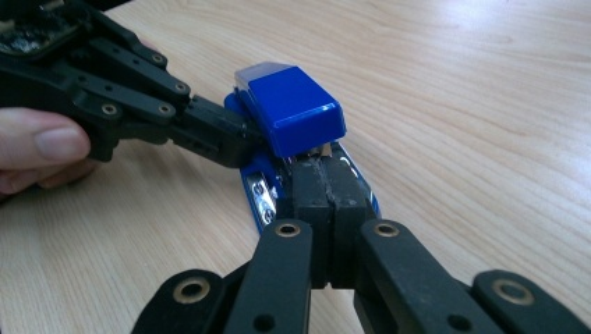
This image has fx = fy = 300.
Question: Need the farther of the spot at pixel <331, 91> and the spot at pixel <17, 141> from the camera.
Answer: the spot at pixel <331, 91>

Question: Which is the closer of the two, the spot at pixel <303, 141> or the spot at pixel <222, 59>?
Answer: the spot at pixel <303, 141>

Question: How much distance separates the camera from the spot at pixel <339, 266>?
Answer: 7.8 centimeters

